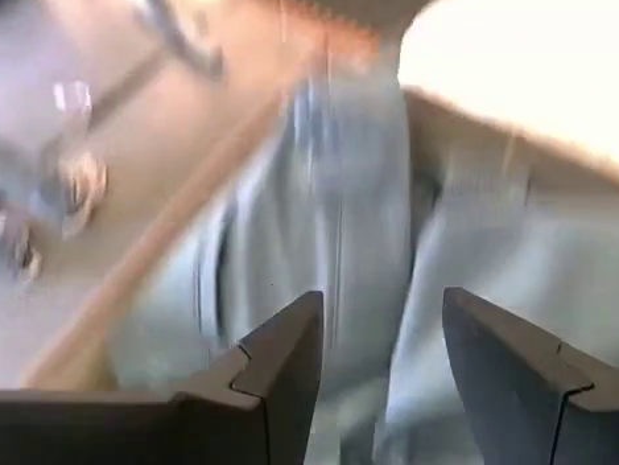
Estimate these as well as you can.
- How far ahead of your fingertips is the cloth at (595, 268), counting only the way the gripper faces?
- roughly 0.086 m
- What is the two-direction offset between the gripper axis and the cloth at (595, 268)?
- 0.110 m right and 0.029 m down
